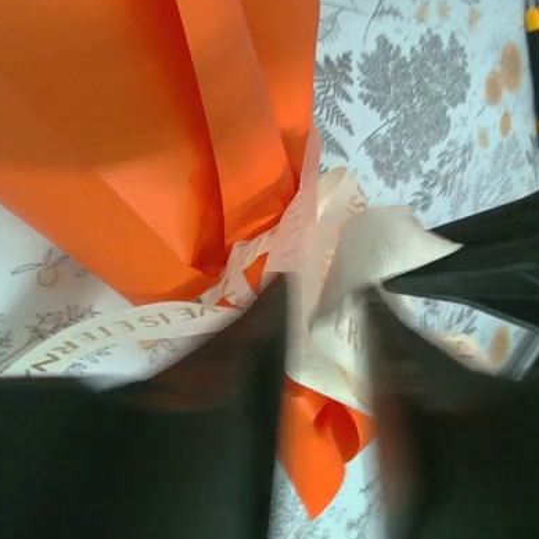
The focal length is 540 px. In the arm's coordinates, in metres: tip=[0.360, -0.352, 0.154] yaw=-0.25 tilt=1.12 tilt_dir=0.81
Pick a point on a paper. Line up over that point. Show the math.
Paper: pixel (61, 64)
Where the gripper would land: (176, 270)
Offset right in the image ~ -0.051 m
Offset up in the image ~ 0.063 m
Image right, in the arm's axes = (cos(yaw), sin(yaw)) = (cos(-0.25), sin(-0.25)) = (0.969, -0.247)
Image up, in the arm's axes = (-sin(yaw), cos(yaw)) = (0.247, 0.969)
Move = offset right * image right + offset up * image up = -0.051 * (0.969, -0.247) + 0.063 * (0.247, 0.969) = (-0.034, 0.074) m
New position = tip + move = (0.360, -0.352) + (-0.034, 0.074) = (0.326, -0.278) m
Distance to move = sqrt((-0.034)**2 + 0.074**2) = 0.081 m
Lined up before moving (within 0.02 m)? 0.081 >= 0.02, so no
